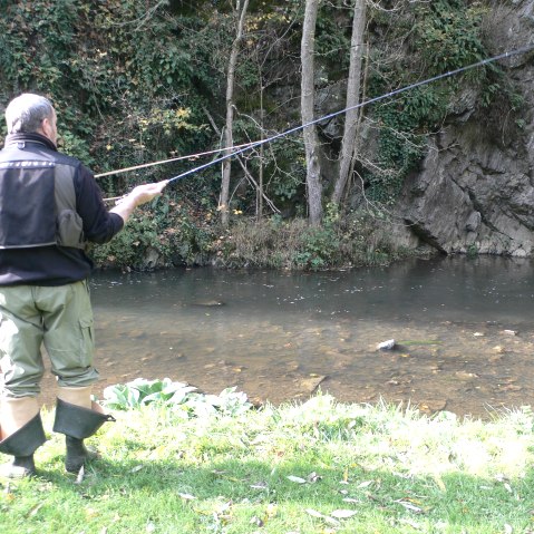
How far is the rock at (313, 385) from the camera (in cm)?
641.4
